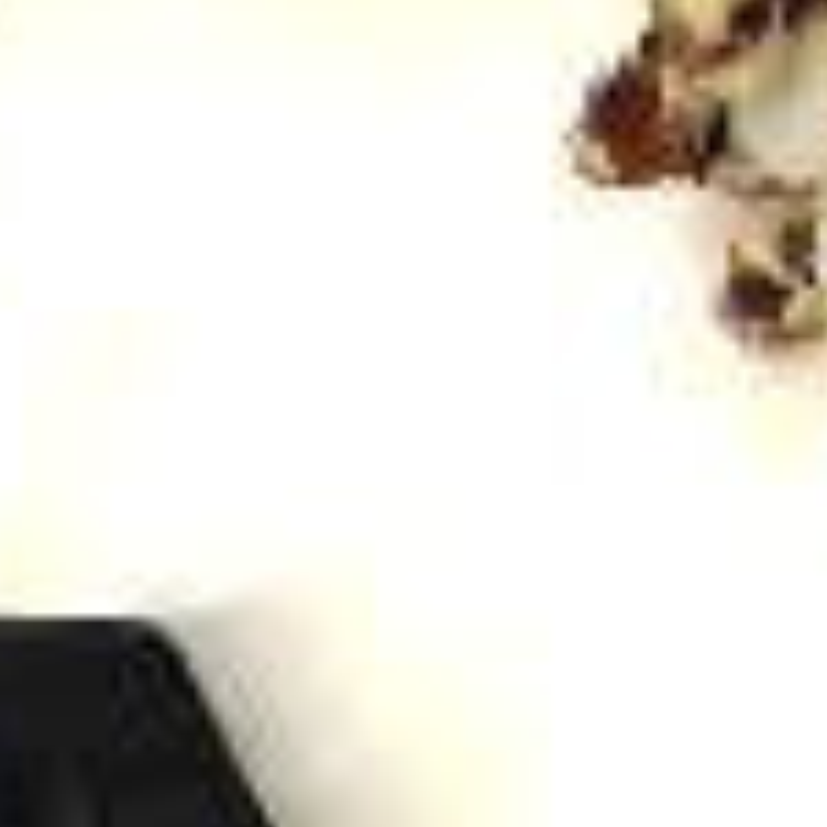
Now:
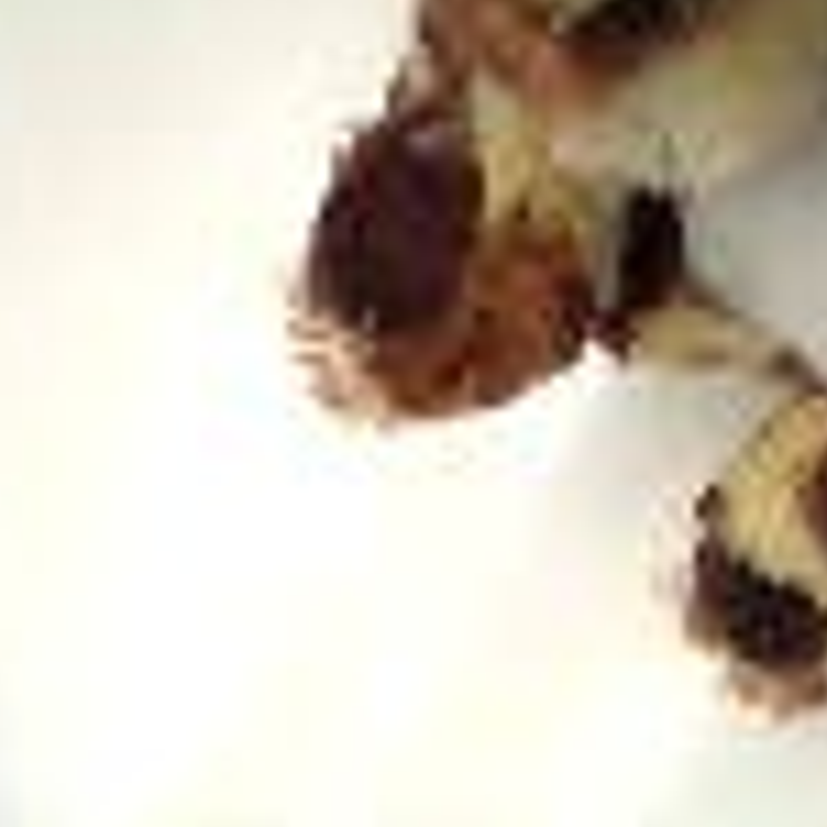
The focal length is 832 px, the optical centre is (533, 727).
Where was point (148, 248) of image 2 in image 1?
[402, 134]
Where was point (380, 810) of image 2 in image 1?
[527, 451]
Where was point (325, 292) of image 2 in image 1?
[594, 128]
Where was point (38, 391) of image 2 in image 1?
[297, 217]
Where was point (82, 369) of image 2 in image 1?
[340, 203]
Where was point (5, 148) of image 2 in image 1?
[275, 60]
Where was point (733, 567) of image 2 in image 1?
[741, 275]
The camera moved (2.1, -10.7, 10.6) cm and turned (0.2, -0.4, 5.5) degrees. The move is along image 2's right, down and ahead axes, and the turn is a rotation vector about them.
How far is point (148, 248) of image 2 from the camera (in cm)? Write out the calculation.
In image 1: (402, 134)
Lens distortion: too large to triangulate
Depth ~ 16.9 cm
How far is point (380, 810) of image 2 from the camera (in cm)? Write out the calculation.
In image 1: (527, 451)
Lens distortion: too large to triangulate
Depth ~ 16.3 cm
